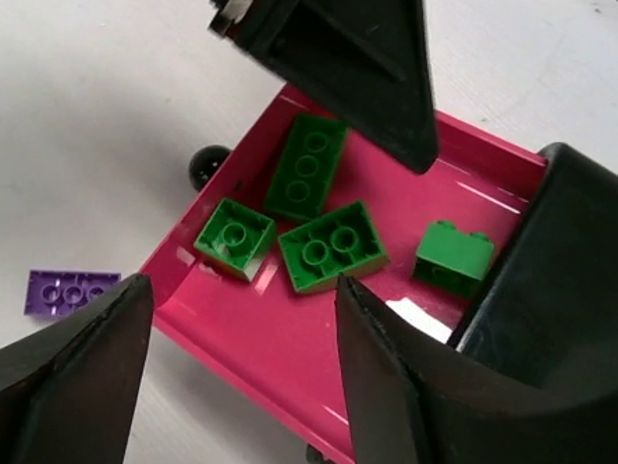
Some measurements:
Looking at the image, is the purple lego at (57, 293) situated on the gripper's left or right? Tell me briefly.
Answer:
With respect to the fingers, the purple lego at (57, 293) is located on the left.
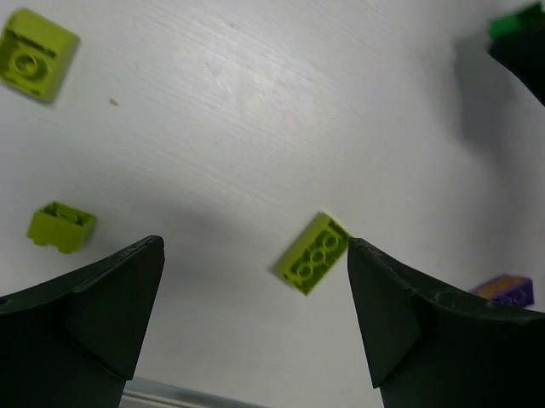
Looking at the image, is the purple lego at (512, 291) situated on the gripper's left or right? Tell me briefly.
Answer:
With respect to the fingers, the purple lego at (512, 291) is located on the right.
